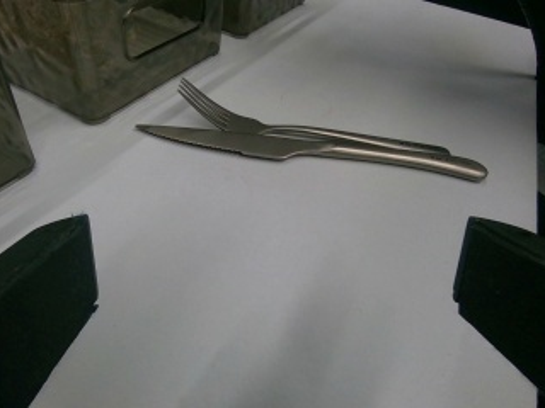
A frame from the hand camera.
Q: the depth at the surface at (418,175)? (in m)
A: 0.25
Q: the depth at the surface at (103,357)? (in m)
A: 0.14
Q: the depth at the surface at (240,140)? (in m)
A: 0.24
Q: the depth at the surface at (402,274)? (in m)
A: 0.19
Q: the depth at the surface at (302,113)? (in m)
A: 0.28
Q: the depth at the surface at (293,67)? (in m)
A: 0.33
